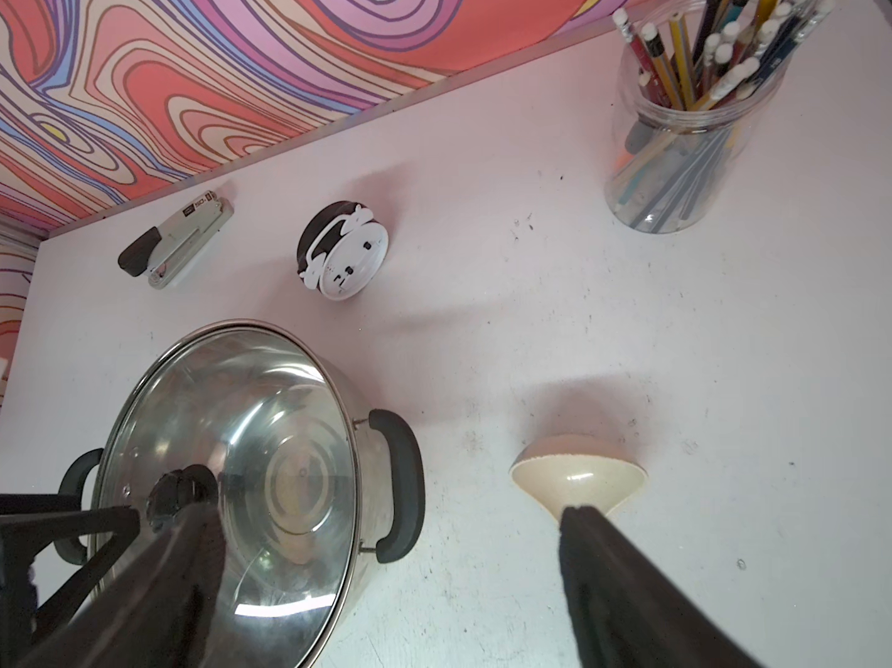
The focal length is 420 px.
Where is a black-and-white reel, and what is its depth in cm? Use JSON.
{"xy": [345, 240], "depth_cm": 38.8}
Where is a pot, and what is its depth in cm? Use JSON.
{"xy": [245, 426], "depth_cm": 46.6}
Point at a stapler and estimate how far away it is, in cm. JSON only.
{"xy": [169, 243], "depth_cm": 55.1}
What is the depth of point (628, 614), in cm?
6.9
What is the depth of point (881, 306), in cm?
29.8
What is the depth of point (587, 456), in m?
0.303
